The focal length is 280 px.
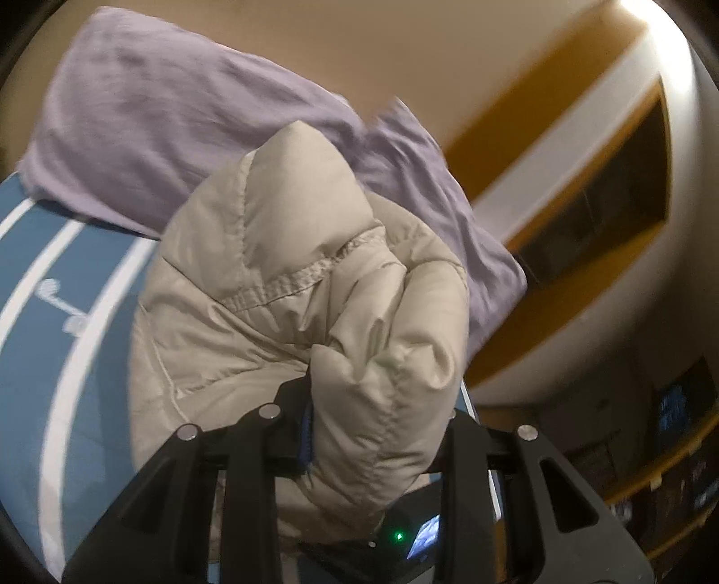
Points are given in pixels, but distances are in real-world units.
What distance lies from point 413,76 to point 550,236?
122.8cm

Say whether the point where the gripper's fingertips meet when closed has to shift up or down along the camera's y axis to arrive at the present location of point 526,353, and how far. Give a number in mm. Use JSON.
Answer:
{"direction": "down", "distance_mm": 324}

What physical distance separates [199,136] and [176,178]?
0.065 m

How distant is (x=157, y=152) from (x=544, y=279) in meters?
1.854

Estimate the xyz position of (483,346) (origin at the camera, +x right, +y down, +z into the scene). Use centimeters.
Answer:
(81.4, 34.1, 165.3)

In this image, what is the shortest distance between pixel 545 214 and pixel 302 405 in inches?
33.21

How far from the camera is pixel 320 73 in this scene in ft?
1.169

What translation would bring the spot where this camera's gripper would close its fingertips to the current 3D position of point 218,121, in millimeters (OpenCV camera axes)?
(-186, -263, 151)

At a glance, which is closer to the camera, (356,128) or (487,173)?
(356,128)

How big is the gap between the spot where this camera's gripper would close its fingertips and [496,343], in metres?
1.723

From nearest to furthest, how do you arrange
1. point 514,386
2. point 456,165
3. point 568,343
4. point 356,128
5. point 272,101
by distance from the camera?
point 272,101
point 356,128
point 456,165
point 568,343
point 514,386

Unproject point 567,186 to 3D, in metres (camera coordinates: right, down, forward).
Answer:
(0.599, -0.308, 0.578)

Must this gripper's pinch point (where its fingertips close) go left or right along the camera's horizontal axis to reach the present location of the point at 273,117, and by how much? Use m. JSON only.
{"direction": "left", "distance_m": 0.116}

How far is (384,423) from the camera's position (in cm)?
6.3

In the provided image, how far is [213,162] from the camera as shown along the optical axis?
306mm

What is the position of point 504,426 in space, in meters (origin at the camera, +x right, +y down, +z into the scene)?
(1.618, 1.462, 2.492)

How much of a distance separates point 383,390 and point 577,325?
1851 millimetres

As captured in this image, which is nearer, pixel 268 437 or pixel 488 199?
pixel 268 437

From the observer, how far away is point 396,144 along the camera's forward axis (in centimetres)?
41.5

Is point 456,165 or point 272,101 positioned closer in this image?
point 272,101

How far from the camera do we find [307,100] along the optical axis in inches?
12.88

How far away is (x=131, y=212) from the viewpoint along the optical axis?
0.962ft

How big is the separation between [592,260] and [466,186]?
1274 millimetres

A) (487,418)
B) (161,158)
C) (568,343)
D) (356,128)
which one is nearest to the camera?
(161,158)

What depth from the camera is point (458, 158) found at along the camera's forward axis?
1.694 feet

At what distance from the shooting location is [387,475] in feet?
0.211

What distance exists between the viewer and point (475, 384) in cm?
160.7
